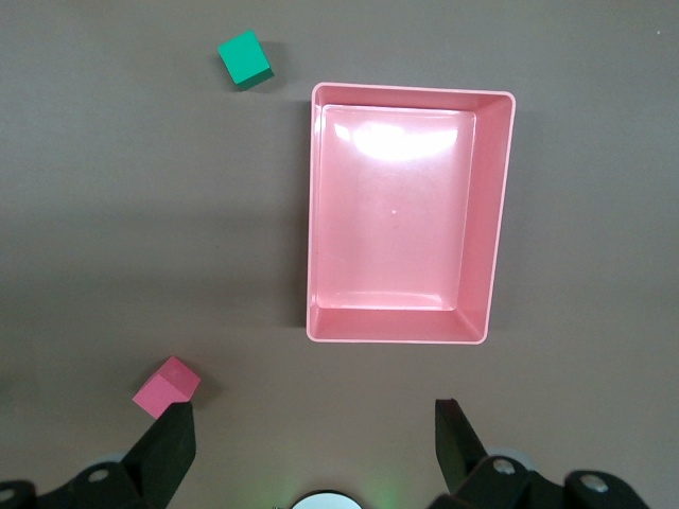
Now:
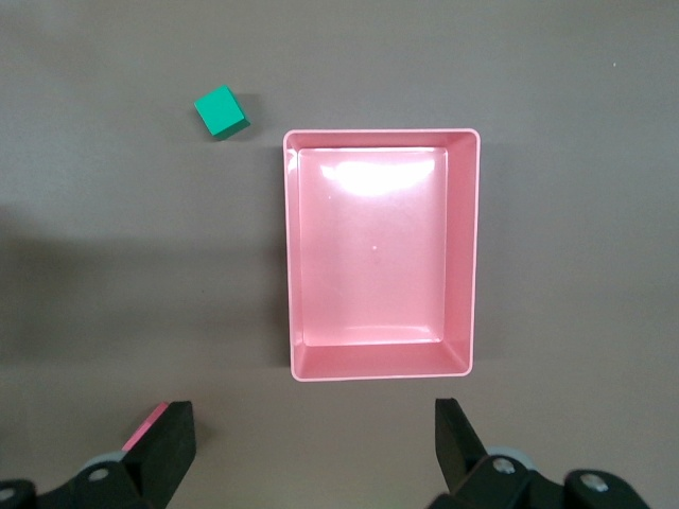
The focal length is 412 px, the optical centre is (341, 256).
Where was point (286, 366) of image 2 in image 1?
[302, 325]
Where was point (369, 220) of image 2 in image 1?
[391, 183]
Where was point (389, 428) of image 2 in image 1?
[396, 392]
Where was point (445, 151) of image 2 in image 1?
[473, 115]
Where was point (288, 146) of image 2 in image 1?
[316, 100]
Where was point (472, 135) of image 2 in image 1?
[507, 98]
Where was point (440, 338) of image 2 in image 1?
[454, 307]
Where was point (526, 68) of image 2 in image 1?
[566, 32]
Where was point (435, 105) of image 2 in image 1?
[468, 66]
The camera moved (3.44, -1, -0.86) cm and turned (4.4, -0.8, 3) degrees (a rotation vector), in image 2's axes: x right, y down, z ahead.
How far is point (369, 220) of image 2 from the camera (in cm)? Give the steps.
Same point in image 1: (391, 183)
Lens distortion: small
Corrected for the turn = (391, 183) rotated by (-4.4, 0.8, -3) degrees = (393, 213)
Shift in x = 393 - 369 = 24 px
Pixels from centre = 393 - 341 = 52 px
Depth = (focal length * move right - pixels from centre * move ahead) / shift = (412 * 3.44 - 52 * (-0.86)) / 24 = (1417.28 - (-44.72)) / 24 = 1462 / 24 = 60.9 cm
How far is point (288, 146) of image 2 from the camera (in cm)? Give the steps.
Same point in image 1: (316, 100)
Lens distortion: small
Corrected for the turn = (316, 100) rotated by (-4.4, 0.8, -3) degrees = (315, 137)
Shift in x = 315 - 288 = 27 px
Pixels from centre = 315 - 341 = -26 px
Depth = (focal length * move right - pixels from centre * move ahead) / shift = (412 * 3.44 - (-26) * (-0.86)) / 27 = (1417.28 - 22.36) / 27 = 1394.92 / 27 = 51.7 cm
